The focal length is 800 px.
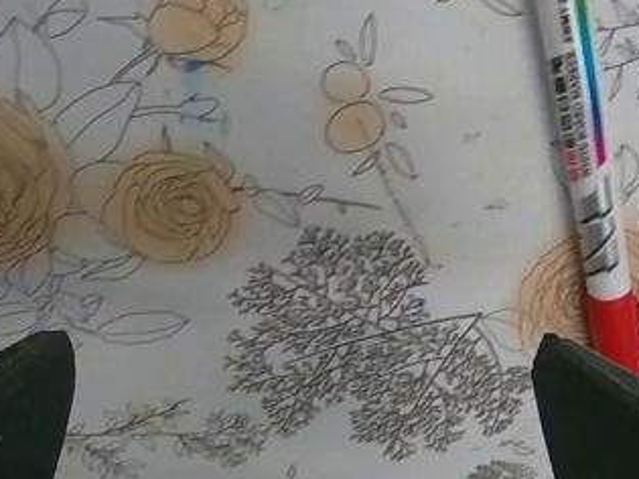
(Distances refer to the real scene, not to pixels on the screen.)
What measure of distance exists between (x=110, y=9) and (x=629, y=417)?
115mm

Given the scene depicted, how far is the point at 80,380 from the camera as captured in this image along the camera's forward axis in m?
0.186

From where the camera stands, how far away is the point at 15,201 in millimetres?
164

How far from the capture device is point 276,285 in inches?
7.22

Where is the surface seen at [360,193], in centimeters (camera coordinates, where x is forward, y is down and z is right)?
(17.7, -1.0, 0.9)

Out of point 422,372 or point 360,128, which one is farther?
point 422,372

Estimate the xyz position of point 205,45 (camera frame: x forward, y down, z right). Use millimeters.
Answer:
(157, -38, -22)

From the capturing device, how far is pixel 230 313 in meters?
0.185

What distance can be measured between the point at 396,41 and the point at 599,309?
0.083 m

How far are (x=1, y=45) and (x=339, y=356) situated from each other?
10.3 cm

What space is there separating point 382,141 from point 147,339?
71mm

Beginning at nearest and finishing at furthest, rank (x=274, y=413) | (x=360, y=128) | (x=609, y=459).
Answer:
(x=609, y=459) → (x=360, y=128) → (x=274, y=413)

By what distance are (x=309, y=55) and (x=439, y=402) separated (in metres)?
0.098

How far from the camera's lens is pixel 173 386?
0.191 meters

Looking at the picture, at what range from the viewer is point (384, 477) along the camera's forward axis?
216 millimetres

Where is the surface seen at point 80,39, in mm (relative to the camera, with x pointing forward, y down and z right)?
(153, -38, -46)

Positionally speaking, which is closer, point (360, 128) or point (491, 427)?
point (360, 128)

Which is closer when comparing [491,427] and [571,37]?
[571,37]

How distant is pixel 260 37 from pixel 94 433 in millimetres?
104

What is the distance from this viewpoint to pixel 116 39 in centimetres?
15.4

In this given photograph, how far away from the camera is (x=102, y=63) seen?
0.155 metres

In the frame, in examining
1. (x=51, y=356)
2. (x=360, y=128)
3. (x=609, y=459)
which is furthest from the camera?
(x=360, y=128)

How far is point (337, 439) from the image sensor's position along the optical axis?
207mm
